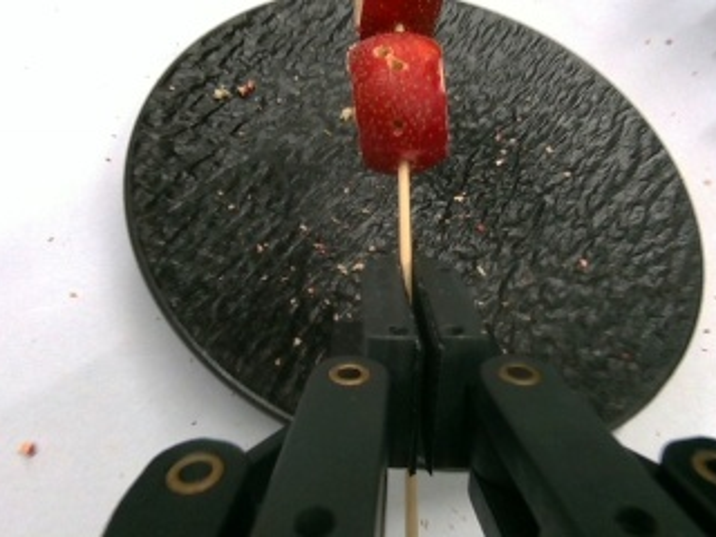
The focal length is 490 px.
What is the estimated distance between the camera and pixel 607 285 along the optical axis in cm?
17.3

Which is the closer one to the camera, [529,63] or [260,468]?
[260,468]

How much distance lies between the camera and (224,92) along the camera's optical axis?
0.185 m

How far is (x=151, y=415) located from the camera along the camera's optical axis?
0.143 meters

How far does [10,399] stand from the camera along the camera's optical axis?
0.139 m

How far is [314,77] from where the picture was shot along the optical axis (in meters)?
0.203

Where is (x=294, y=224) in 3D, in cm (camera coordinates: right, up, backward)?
(-2.2, 1.5, -17.0)

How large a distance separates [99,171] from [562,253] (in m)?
0.176

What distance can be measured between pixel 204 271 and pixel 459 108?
0.436 ft

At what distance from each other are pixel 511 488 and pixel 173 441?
10.7 centimetres

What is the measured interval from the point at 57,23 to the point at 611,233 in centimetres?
25.2

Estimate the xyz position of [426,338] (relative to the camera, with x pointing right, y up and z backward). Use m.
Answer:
(0.012, -0.012, -0.084)

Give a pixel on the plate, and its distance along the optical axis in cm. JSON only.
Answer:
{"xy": [218, 224], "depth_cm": 16.0}

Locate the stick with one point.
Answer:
[403,224]

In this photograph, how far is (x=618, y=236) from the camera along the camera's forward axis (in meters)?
0.184

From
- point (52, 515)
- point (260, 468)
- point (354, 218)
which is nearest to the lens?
point (260, 468)

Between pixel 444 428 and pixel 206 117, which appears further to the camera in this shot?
pixel 206 117

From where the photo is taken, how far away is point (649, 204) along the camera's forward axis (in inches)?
7.47

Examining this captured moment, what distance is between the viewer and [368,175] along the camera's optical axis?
7.38 inches
